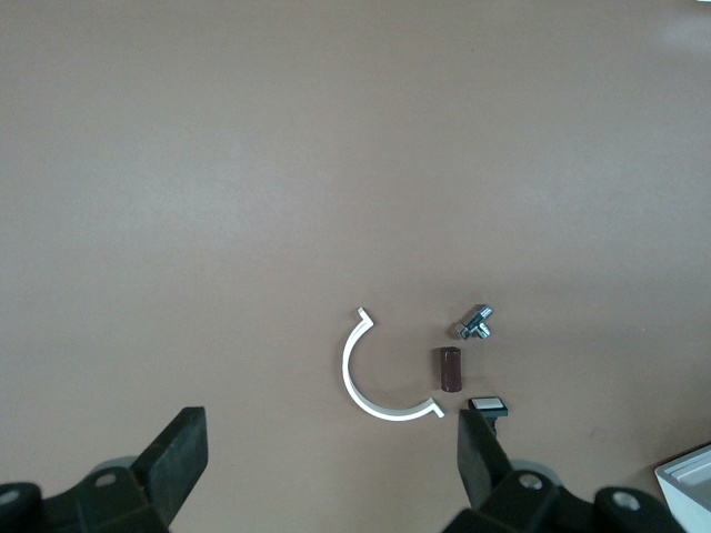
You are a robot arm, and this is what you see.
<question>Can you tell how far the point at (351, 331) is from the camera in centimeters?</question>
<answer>Approximately 63.8cm.</answer>
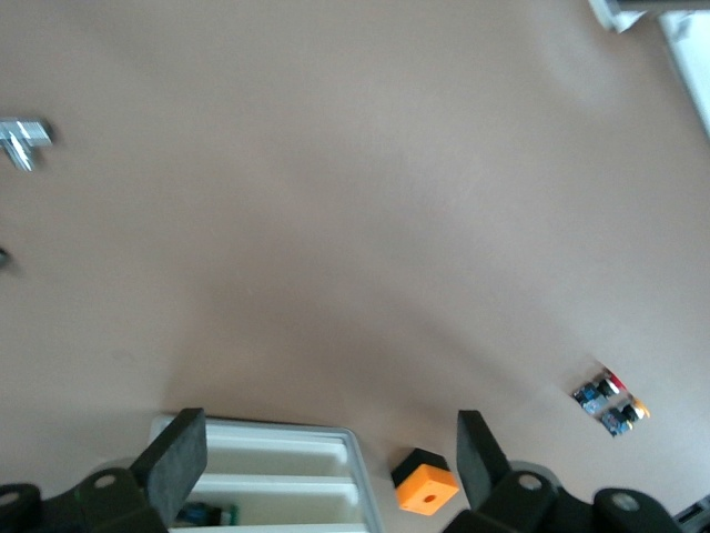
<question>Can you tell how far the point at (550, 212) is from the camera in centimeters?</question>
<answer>Approximately 55.2cm.</answer>
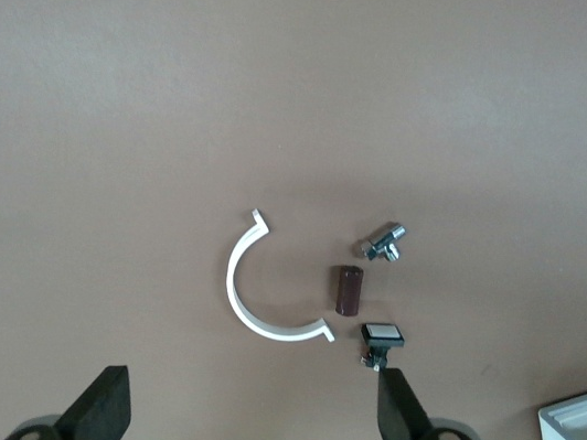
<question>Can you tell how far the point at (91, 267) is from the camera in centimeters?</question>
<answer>Approximately 52.5cm.</answer>
